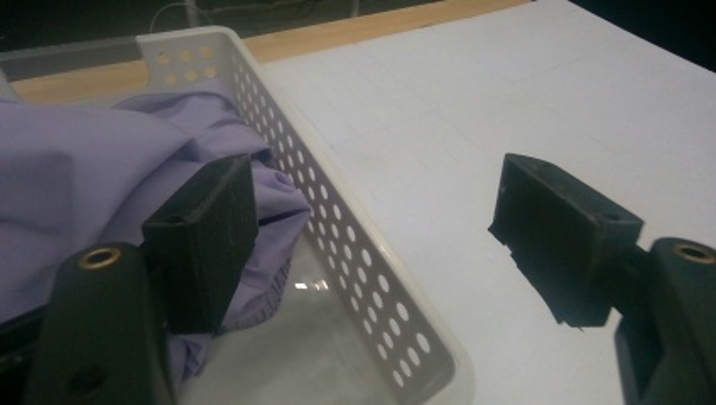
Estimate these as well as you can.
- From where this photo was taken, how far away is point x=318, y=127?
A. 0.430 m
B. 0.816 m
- A
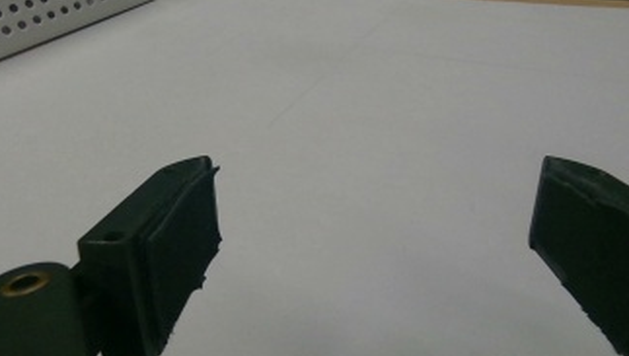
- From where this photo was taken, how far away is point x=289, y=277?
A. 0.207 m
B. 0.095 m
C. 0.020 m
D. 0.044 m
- A
